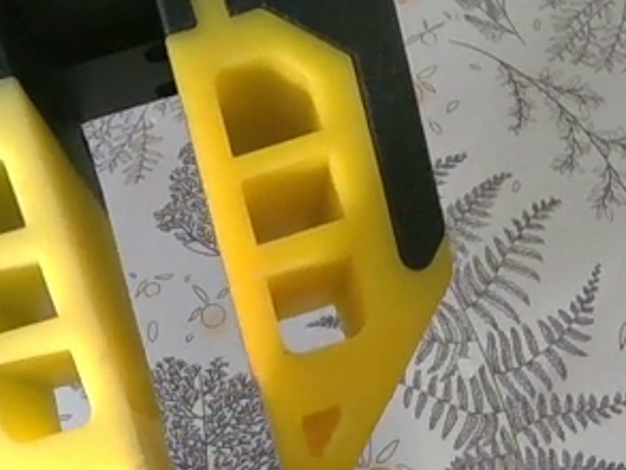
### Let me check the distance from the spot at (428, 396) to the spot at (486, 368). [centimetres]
Approximately 2.2 cm

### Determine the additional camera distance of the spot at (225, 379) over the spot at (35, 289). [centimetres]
Approximately 18.9 cm

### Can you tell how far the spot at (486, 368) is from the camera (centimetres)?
Approximately 28.9 cm

